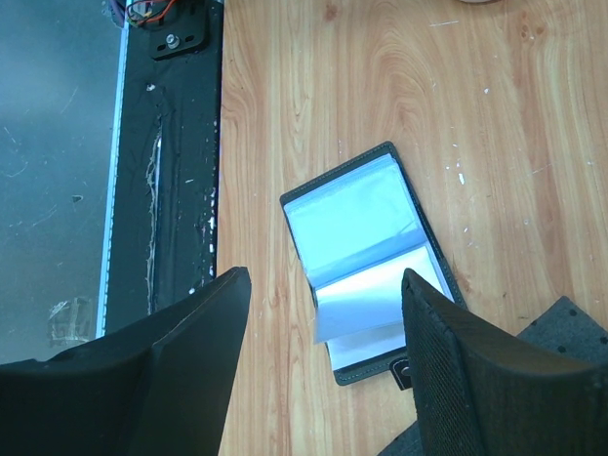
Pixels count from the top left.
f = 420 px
the card holder @ 367,240 depth value - 12.2 inches.
estimated depth of the point at 339,382 - 11.6 inches.
the point at 339,382 to the card holder @ 367,240 straight line - 4.0 inches.
Euclidean the point at 173,262–the point at 96,368 - 13.4 inches.
the point at 574,161 z-depth - 10.6 inches.
nearer to lens (the point at 173,262 / the point at 435,63) - The point at 435,63.
the point at 360,63 distance from viewpoint - 13.9 inches.
